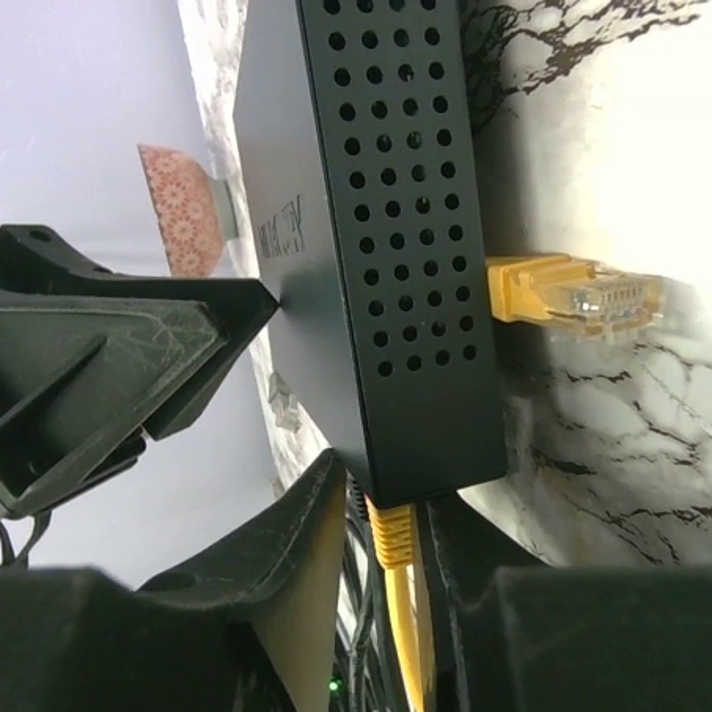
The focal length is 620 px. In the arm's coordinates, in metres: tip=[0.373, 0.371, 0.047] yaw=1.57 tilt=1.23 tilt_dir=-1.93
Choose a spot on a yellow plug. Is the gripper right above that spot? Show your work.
Yellow plug: at (393, 536)
Where the gripper would land: (474, 438)
Offset right in the image ≈ 0.016 m (measured parallel to the ground, though from here the point appears left of the landing spot)
Offset up in the image ≈ -0.009 m
Image right, in the arm's axes = (cos(yaw), sin(yaw)) = (cos(1.57), sin(1.57)) = (0.001, 1.000)
Image up, in the arm's axes = (-sin(yaw), cos(yaw)) = (-1.000, 0.001)
Move = offset right * image right + offset up * image up = 0.016 * (0.001, 1.000) + (-0.009) * (-1.000, 0.001) = (0.009, 0.016) m
Target = tip + move = (0.373, 0.371) + (0.009, 0.016) = (0.382, 0.387) m
Length of the move = sqrt(0.009^2 + 0.016^2) = 0.018 m
Lined up (within 0.02 m)? 0.018 < 0.02, so yes
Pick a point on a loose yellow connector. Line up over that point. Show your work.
Loose yellow connector: at (574, 297)
Where the gripper would land: (474, 438)
Offset right in the image ≈ 0.048 m
Offset up in the image ≈ 0.059 m
Image right, in the arm's axes = (cos(yaw), sin(yaw)) = (cos(1.57), sin(1.57)) = (0.001, 1.000)
Image up, in the arm's axes = (-sin(yaw), cos(yaw)) = (-1.000, 0.001)
Move = offset right * image right + offset up * image up = 0.048 * (0.001, 1.000) + 0.059 * (-1.000, 0.001) = (-0.059, 0.048) m
Target = tip + move = (0.373, 0.371) + (-0.059, 0.048) = (0.314, 0.419) m
Length of the move = sqrt((-0.059)^2 + 0.048^2) = 0.076 m
Lined up already (within 0.02 m)? 0.076 >= 0.02, so no
